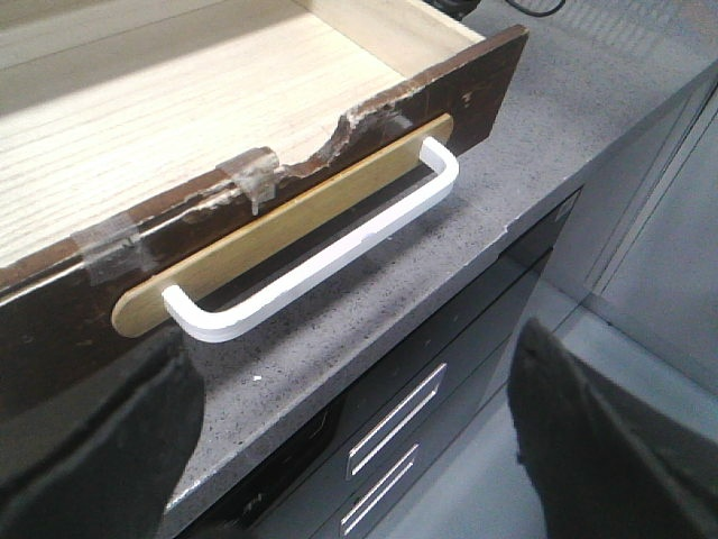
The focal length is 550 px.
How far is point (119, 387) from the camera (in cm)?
8.3
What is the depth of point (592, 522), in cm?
8.2
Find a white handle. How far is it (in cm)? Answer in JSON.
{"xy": [228, 325], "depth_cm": 21.3}
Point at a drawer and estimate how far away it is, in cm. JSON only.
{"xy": [191, 124], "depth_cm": 33.1}
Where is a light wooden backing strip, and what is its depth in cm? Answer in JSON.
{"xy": [210, 268], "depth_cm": 23.0}
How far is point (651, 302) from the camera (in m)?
1.16
